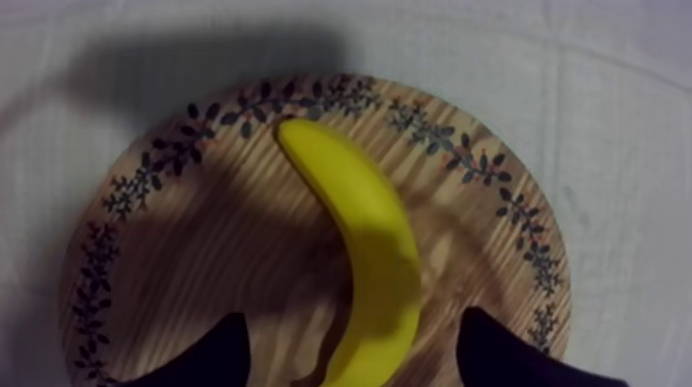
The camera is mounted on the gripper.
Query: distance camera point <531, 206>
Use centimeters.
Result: It's 21.6 centimeters away.
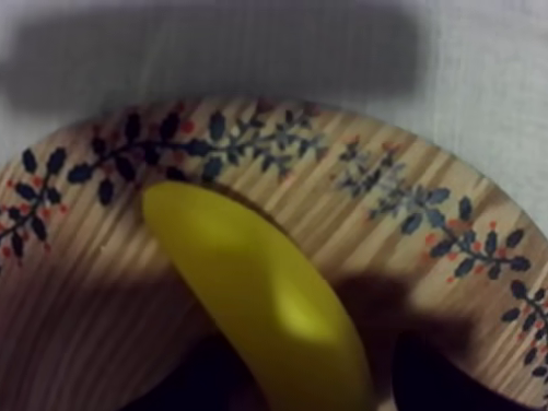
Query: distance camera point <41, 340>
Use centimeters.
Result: It's 13.1 centimeters away.
